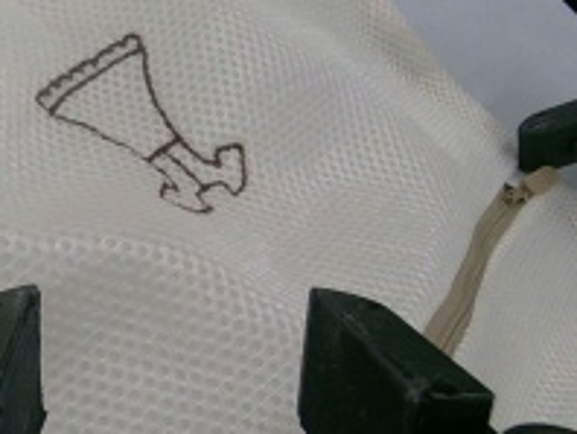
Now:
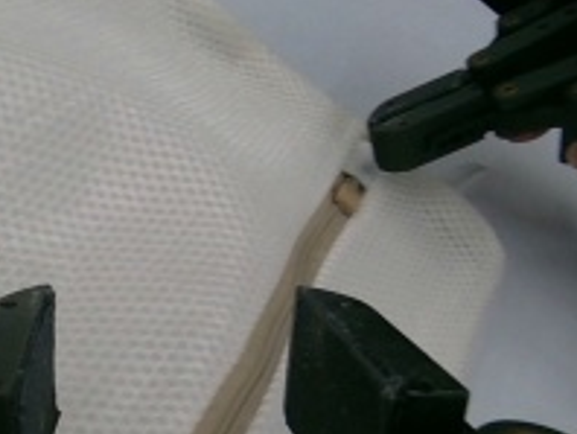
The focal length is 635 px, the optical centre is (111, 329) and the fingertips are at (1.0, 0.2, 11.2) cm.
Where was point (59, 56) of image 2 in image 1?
[295, 46]
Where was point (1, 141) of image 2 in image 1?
[261, 101]
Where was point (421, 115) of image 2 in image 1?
[566, 121]
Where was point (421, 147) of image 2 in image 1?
[564, 149]
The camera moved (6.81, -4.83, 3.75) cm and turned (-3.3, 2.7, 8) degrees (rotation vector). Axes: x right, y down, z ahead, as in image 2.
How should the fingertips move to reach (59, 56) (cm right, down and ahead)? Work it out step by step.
In image 1: (295, 46)
Lens distortion: small
Without the rotation = (295, 46) rotated by (3.3, -2.7, -8) degrees = (224, -17)
Parallax in x = 224 - 59 = 165 px
Pixels from centre = 224 - 111 = 113 px
Depth = (focal length * move right - pixels from centre * move ahead) / parallax = (635 * 6.81 - 113 * 3.75) / 165 = (4324.35 - 423.75) / 165 = 3900.6 / 165 = 23.6 cm
Right of the camera = (x - centre x) * depth / focal length = (59 - 111) * 23.6 / 635 = -1.9 cm
Down from the camera = (y - centre y) * depth / focal length = (56 - 329) * 23.6 / 635 = -10.1 cm
Offset = (right, down, depth) - fingertips = (-1.9, -10.1, 23.6) - (1.0, 0.2, 11.2) = (-2.9, -10.3, 12.4) cm
If I closed now, would that point be between the fingertips? no
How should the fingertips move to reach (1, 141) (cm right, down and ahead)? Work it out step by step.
In image 1: (261, 101)
Lens distortion: small
Without the rotation = (261, 101) rotated by (3.3, -2.7, -8) degrees = (197, 44)
Parallax in x = 197 - 1 = 196 px
Pixels from centre = 197 - 111 = 86 px
Depth = (focal length * move right - pixels from centre * move ahead) / parallax = (635 * 6.81 - 86 * 3.75) / 196 = (4324.35 - 322.5) / 196 = 4001.85 / 196 = 20.4 cm
Right of the camera = (x - centre x) * depth / focal length = (1 - 111) * 20.4 / 635 = -3.5 cm
Down from the camera = (y - centre y) * depth / focal length = (141 - 329) * 20.4 / 635 = -6.0 cm
Offset = (right, down, depth) - fingertips = (-3.5, -6.0, 20.4) - (1.0, 0.2, 11.2) = (-4.5, -6.2, 9.2) cm
If I closed now, would that point be between the fingertips? no
